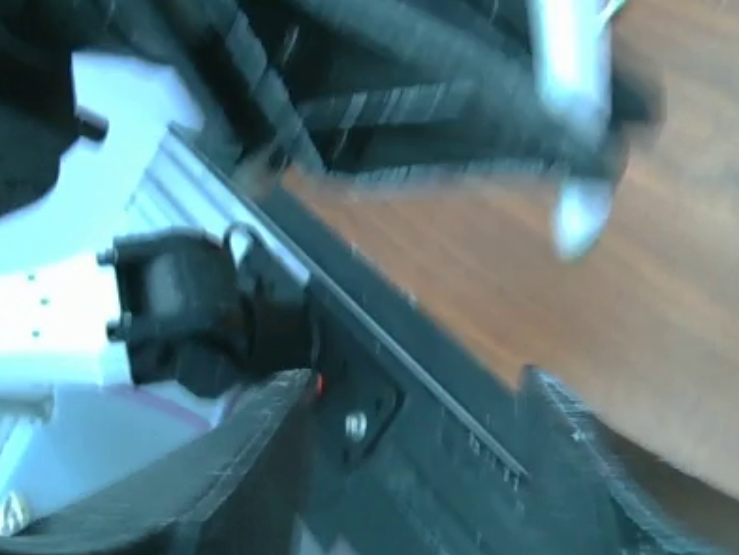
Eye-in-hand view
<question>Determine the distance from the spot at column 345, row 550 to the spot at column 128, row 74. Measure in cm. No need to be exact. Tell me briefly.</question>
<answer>Approximately 45 cm.</answer>
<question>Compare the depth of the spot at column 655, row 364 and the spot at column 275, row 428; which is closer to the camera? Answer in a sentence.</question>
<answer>The nearer one is the spot at column 275, row 428.</answer>
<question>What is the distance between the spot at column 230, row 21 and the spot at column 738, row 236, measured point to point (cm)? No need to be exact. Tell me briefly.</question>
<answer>Close to 28 cm.</answer>
